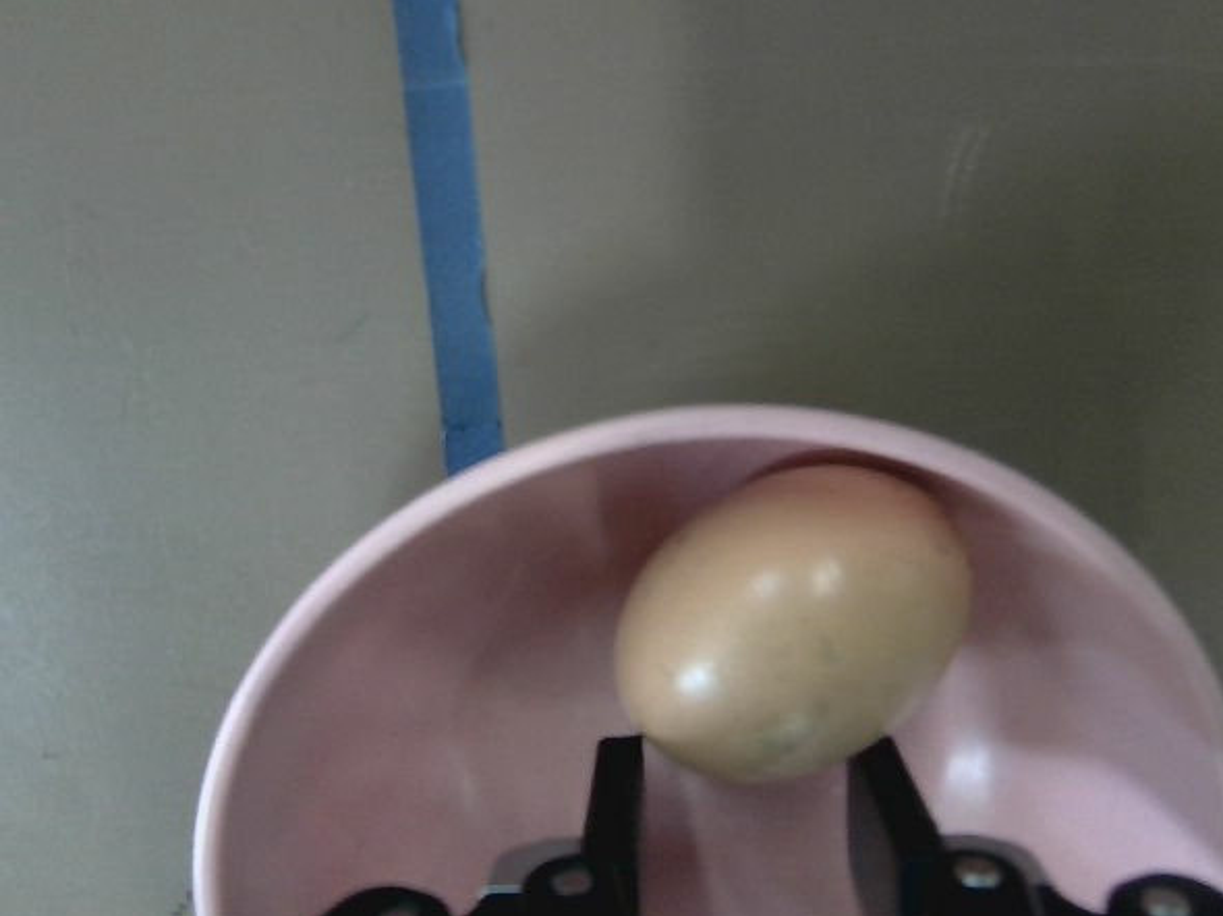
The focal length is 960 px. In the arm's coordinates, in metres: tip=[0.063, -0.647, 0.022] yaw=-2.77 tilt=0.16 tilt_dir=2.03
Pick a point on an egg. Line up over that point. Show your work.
Egg: at (799, 614)
Going straight down, the gripper lands at: (733, 729)
Error right in the image ~ 0.007 m
Error up in the image ~ 0.040 m
Image right, in the arm's axes = (cos(yaw), sin(yaw)) = (cos(-2.77), sin(-2.77)) = (-0.932, -0.363)
Image up, in the arm's axes = (-sin(yaw), cos(yaw)) = (0.363, -0.932)
Move = error right * image right + error up * image up = 0.007 * (-0.932, -0.363) + 0.040 * (0.363, -0.932) = (0.008, -0.040) m
Goal = tip + move = (0.063, -0.647) + (0.008, -0.040) = (0.071, -0.687) m
Length of the move = sqrt(0.008**2 + (-0.040)**2) = 0.041 m
Lined up already (within 0.02 m)? 0.041 >= 0.02, so no
